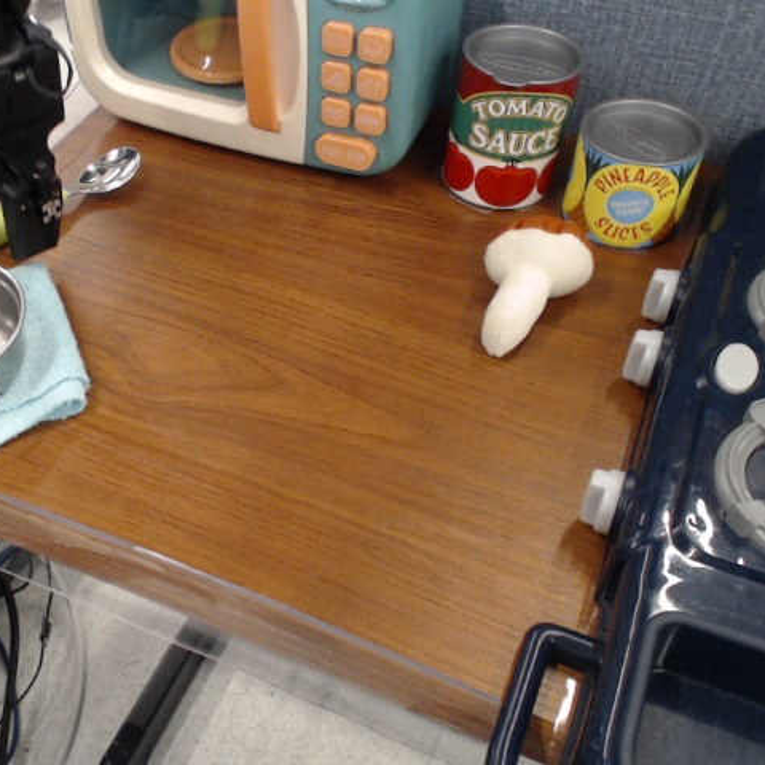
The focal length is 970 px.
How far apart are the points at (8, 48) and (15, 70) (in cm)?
1.1
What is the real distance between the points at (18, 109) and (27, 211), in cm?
5.0
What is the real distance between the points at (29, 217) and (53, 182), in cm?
2.2
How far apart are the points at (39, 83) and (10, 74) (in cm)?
1.8
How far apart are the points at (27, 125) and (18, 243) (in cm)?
6.1
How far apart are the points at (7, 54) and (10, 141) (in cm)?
4.6
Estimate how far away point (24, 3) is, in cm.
45.4
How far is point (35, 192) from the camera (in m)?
0.491
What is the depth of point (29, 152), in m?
0.486
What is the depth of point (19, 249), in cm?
51.5
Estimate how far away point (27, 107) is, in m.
0.488
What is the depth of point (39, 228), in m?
0.521
